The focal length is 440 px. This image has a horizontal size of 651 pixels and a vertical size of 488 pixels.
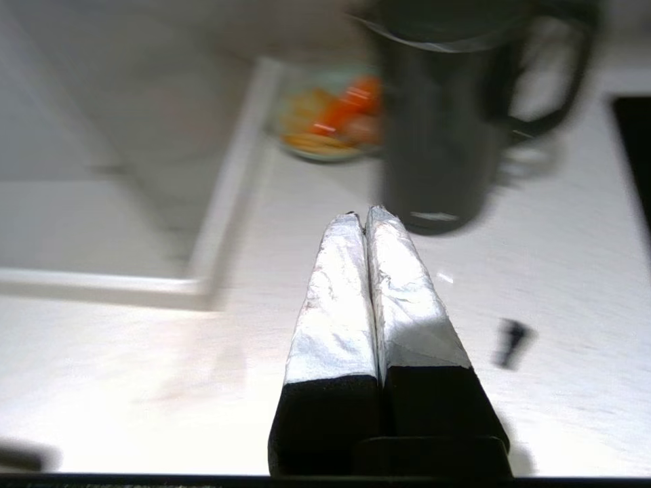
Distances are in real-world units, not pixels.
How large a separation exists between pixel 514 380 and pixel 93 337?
44.5cm

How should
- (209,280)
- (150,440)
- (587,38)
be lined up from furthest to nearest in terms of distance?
(209,280) → (150,440) → (587,38)

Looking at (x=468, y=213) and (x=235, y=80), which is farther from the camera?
(x=235, y=80)

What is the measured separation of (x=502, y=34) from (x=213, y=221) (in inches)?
13.67

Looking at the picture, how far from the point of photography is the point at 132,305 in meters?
0.507

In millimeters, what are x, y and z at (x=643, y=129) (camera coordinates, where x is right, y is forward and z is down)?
(397, 554, -143)

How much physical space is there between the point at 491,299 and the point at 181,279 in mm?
328

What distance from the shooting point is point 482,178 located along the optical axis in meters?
0.462

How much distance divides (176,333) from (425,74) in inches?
14.16

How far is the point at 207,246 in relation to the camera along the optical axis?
0.498 m

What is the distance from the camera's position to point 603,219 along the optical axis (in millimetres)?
496

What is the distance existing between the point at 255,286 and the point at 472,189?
0.850ft

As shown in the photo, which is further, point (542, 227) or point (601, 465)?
point (542, 227)

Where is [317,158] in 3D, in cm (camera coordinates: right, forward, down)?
(-1.1, 59.3, -11.4)

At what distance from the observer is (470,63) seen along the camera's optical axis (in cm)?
34.3

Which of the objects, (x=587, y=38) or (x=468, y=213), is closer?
(x=587, y=38)

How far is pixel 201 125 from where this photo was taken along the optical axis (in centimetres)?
49.3

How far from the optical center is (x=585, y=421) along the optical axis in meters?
0.388

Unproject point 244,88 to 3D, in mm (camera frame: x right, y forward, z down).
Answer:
(-113, 618, -216)

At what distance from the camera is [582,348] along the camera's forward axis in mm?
423

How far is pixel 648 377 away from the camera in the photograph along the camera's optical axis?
40.1 centimetres

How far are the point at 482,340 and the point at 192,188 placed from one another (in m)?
0.340

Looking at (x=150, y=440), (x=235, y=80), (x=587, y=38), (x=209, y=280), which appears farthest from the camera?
(x=235, y=80)
